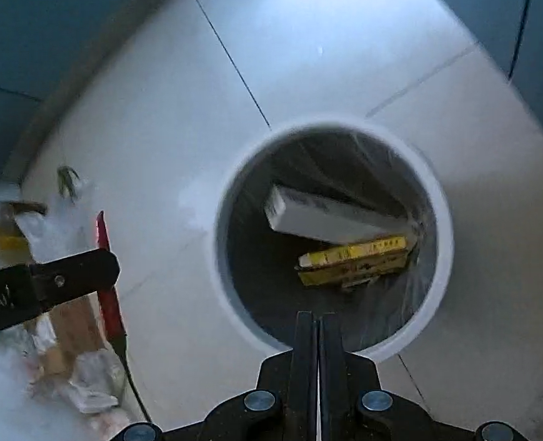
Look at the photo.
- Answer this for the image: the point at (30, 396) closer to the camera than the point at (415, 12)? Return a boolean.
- False
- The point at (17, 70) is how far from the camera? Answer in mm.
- 755 millimetres.
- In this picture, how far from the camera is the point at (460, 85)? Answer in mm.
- 520 millimetres.
